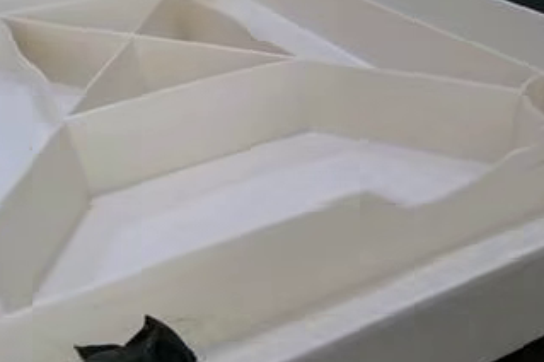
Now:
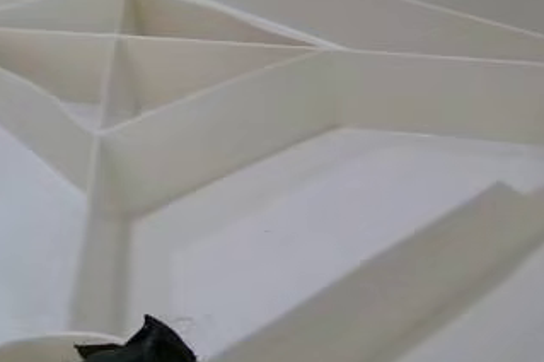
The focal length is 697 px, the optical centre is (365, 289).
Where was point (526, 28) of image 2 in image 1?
[521, 50]
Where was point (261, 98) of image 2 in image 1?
[253, 103]
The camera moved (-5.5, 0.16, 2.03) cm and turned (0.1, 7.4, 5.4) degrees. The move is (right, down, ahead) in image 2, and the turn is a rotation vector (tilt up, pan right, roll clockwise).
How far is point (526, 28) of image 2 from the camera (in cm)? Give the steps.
Same point in image 1: (521, 50)
Lens distortion: small
Corrected for the turn = (521, 50) rotated by (-0.1, -7.4, -5.4) degrees = (406, 46)
Disparity in x = 406 - 526 = -120 px
Pixels from centre = 406 - 365 = 41 px
Depth = (focal length * move right - pixels from centre * move ahead) / disparity = (697 * (-5.5) - 41 * 2.03) / (-120) = (-3833.5 - 83.23) / (-120) = -3916.73 / (-120) = 32.6 cm
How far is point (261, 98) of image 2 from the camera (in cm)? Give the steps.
Same point in image 1: (253, 103)
Lens distortion: small
Corrected for the turn = (253, 103) rotated by (-0.1, -7.4, -5.4) degrees = (141, 115)
Disparity in x = 141 - 261 = -120 px
Pixels from centre = 141 - 365 = -224 px
Depth = (focal length * move right - pixels from centre * move ahead) / disparity = (697 * (-5.5) - (-224) * 2.03) / (-120) = (-3833.5 - (-454.72)) / (-120) = -3378.78 / (-120) = 28.2 cm
